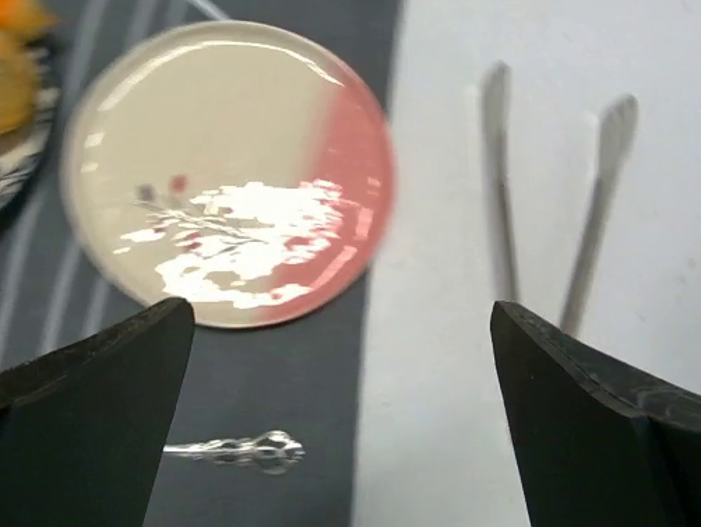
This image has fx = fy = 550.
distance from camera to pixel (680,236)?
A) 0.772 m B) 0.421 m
B) 0.421 m
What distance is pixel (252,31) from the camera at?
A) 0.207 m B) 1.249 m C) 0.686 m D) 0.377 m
D) 0.377 m
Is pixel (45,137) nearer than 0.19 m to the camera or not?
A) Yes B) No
B) No
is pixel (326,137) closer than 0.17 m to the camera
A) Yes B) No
B) No
